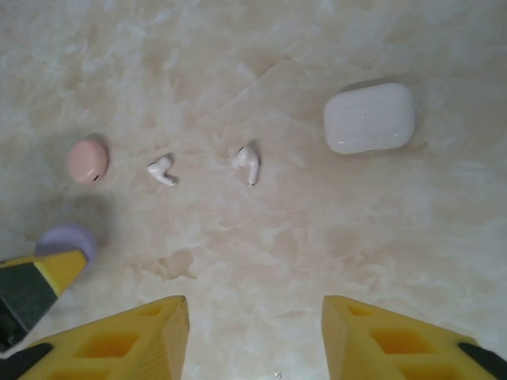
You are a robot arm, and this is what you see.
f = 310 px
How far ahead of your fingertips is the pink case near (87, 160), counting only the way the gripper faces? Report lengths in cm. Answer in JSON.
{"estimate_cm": 24.1}
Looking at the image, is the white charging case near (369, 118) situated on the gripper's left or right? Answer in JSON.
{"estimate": "right"}
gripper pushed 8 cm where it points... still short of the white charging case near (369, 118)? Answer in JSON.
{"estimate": true}
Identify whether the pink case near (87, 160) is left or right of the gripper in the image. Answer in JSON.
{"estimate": "left"}
